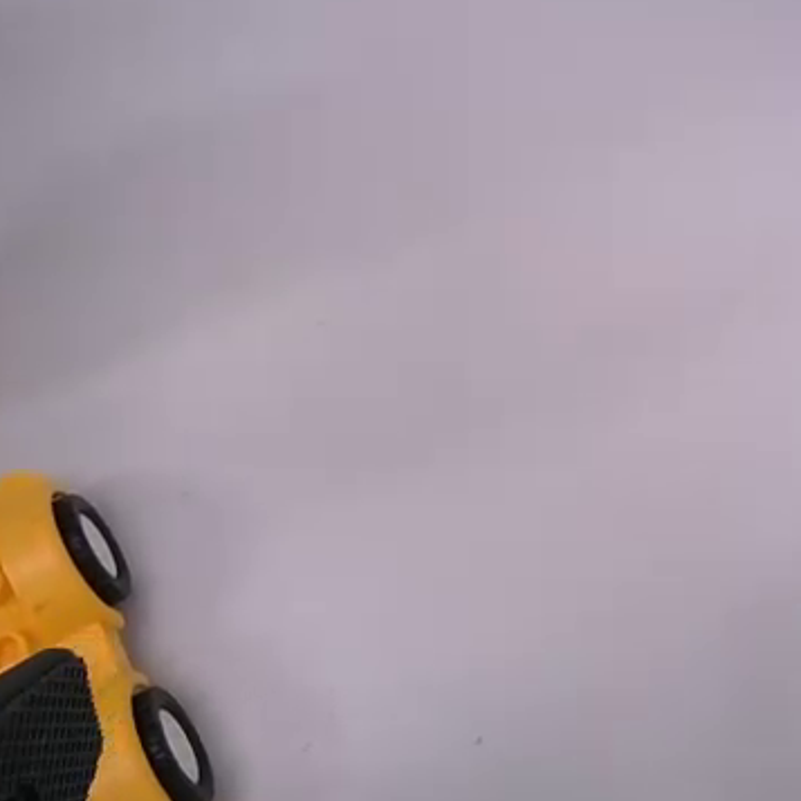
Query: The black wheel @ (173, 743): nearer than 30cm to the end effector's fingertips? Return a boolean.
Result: true
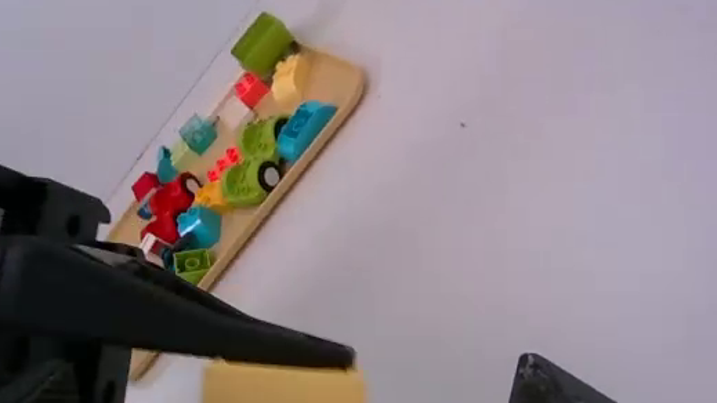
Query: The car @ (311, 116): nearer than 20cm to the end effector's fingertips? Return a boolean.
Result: false
